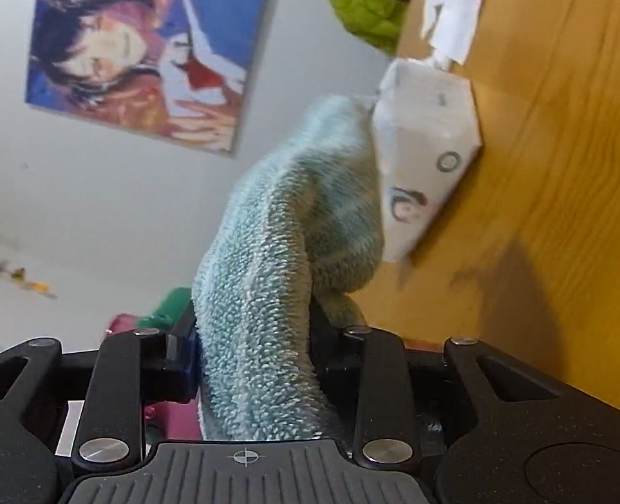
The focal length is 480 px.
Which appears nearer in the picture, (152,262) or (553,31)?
(553,31)

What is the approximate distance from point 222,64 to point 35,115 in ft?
2.750

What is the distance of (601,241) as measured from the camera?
17.2 centimetres

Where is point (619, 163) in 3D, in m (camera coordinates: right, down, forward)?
(0.129, -0.032, 0.166)

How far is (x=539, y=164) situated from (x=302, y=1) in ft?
4.761

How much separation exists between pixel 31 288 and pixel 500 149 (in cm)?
210.5

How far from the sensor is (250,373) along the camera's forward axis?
10.0 centimetres

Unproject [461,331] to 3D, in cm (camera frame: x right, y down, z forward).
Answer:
(9.6, 5.1, 29.1)

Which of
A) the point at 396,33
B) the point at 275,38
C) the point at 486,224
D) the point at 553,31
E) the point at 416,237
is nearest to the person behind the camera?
the point at 553,31

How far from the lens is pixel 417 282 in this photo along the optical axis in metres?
0.406

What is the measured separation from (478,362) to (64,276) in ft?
7.329

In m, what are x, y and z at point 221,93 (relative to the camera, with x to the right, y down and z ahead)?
(-0.310, -0.563, 1.620)

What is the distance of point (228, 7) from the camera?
146.5cm

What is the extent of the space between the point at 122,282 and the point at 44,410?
2.154 meters

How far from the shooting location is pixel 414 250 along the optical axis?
17.32 inches

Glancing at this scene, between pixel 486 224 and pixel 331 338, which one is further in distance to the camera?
pixel 486 224

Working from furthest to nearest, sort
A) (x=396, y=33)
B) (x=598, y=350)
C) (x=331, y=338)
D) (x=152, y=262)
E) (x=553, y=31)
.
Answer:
(x=152, y=262), (x=396, y=33), (x=553, y=31), (x=598, y=350), (x=331, y=338)

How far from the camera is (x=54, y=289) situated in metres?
1.925

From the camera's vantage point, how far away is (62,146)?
1752 mm

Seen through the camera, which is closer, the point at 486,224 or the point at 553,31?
the point at 553,31

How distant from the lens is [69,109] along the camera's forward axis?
5.484 feet

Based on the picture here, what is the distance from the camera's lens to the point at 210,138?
5.608 ft

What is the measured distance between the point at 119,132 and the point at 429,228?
160.8 centimetres
